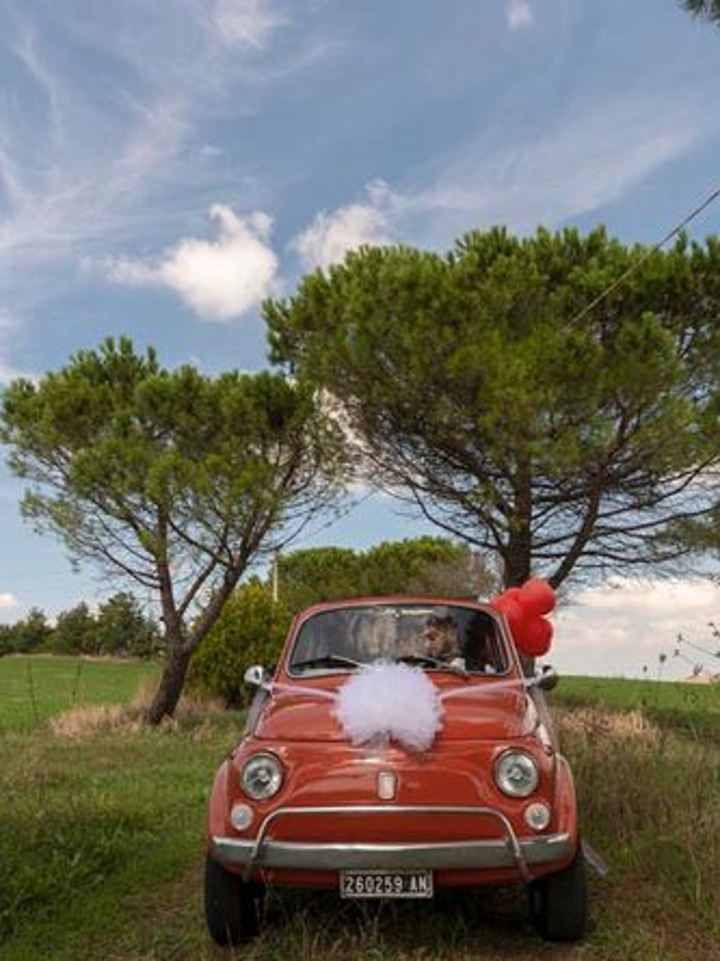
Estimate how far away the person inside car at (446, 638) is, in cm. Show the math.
Opposite edges: (441, 613), (448, 667)
Real size: about 34.2 cm
Apparent size = sqrt((448 - 441)^2 + (667 - 613)^2) = 54 px
Focal length: about 890 px
Depth = focal length * real size / apparent size = 890 * 34.2 / 54 = 563.7 cm
